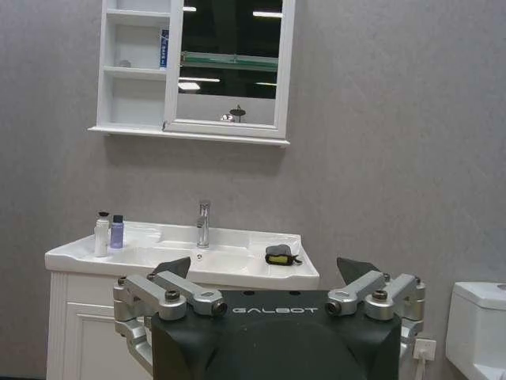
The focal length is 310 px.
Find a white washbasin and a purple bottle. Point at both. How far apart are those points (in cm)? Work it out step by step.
White washbasin: pixel (232, 261), depth ≈ 118.4 cm
Purple bottle: pixel (116, 227), depth ≈ 111.7 cm
Offset in the image plane ≈ 44.3 cm
Depth offset = 118.4 - 111.7 = 6.7 cm
Straight-line distance = √(offset in the image plane² + depth offset²) = √(44.3² + 6.7²) = 44.8 cm
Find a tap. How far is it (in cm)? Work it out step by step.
Location: (202, 222)
Opposite edges: (202, 248), (204, 200)
Size in pixels = √((204 - 202)² + (248 - 200)²) = 48 px
True size ≈ 19.4 cm
Distance from the camera = focal length × true size / size in pixels = 310 × 19.4 / 48 = 125.3 cm
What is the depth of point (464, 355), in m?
1.167
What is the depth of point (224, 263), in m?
1.185
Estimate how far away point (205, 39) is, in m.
1.185
